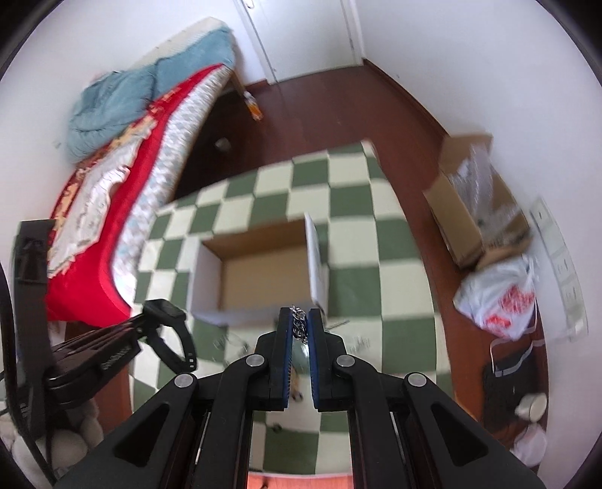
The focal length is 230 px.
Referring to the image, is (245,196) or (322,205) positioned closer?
(322,205)

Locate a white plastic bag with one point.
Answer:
(500, 297)

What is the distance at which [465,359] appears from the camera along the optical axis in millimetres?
558

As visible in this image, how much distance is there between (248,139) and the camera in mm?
1366

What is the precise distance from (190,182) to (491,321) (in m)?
1.66

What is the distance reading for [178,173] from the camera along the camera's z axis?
72.2 cm

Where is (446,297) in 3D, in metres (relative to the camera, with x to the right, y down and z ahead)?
(0.504, 0.143, 0.670)

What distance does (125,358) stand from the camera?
107mm

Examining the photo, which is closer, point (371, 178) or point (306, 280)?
point (306, 280)

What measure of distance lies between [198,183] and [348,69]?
5.779 feet

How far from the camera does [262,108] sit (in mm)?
1556

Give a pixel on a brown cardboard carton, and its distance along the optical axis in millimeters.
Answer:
[477, 210], 649 millimeters

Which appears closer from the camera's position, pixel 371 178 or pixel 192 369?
pixel 192 369

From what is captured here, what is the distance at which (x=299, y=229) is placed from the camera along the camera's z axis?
13.50 inches

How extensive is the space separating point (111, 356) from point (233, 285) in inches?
10.90

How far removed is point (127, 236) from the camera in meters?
0.51

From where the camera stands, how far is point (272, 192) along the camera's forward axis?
448 mm

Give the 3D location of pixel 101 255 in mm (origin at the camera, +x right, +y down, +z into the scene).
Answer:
(-537, 0, 458)

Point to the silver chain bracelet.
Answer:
(300, 327)

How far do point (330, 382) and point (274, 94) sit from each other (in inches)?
85.01
